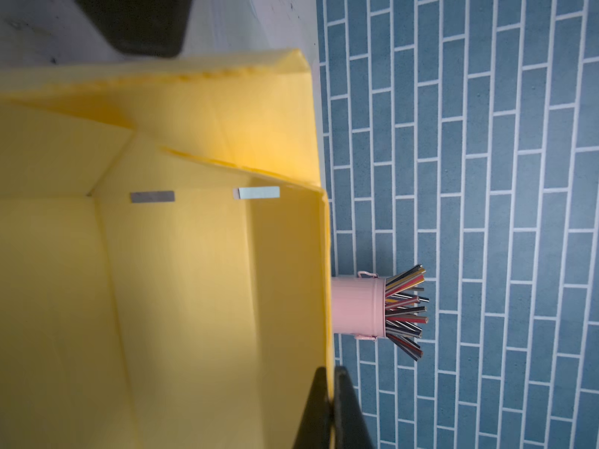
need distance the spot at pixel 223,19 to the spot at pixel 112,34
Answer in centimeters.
19.6 cm
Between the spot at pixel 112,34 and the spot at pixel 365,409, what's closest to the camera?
the spot at pixel 112,34
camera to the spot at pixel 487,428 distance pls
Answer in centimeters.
47.0 cm
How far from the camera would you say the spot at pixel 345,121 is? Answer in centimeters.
50.8 cm
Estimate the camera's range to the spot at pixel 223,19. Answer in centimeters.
22.3 cm
